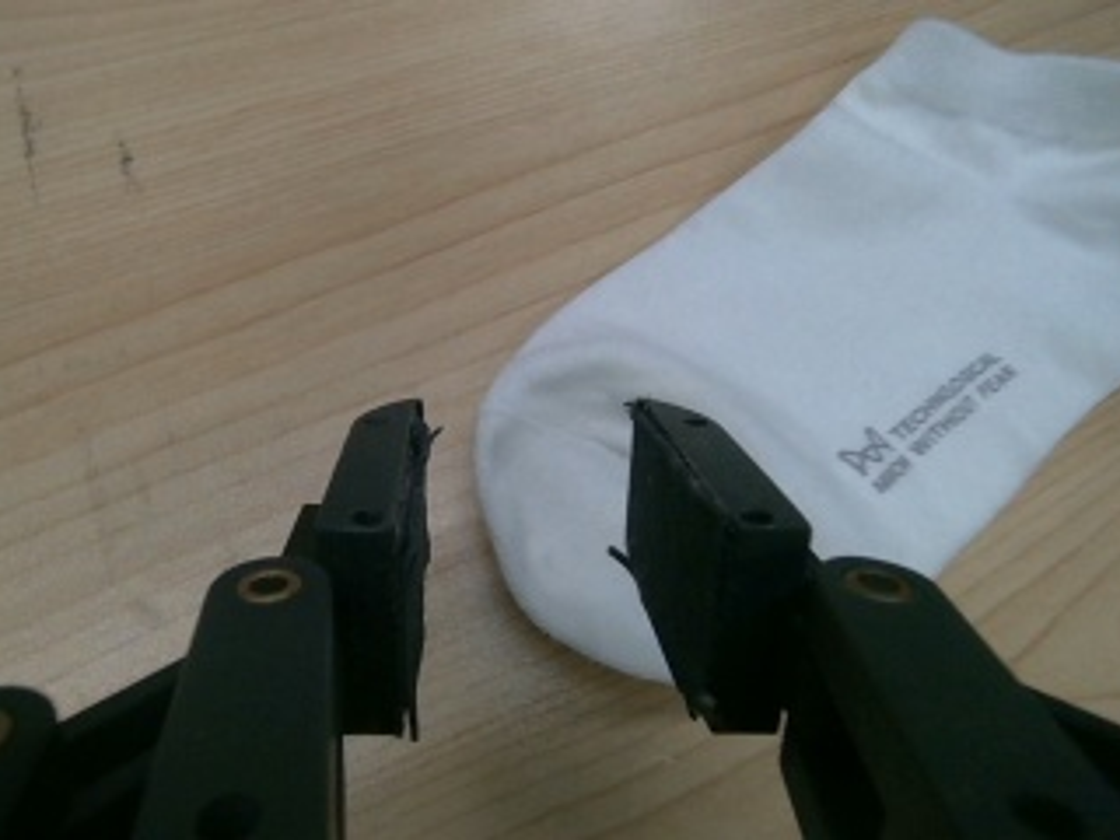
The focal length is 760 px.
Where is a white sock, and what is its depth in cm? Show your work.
Pixel: (901, 306)
Endpoints: (736, 188), (995, 509)
Size in pixels = √((995 - 736)² + (509 - 188)²) = 412 px
Physical size ≈ 8.2 cm
Depth = focal length · physical size / size in pixels = 760 · 8.2 / 412 = 15.1 cm
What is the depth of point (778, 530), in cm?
7.0
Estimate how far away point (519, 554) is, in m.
0.132
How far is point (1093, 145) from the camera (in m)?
0.172
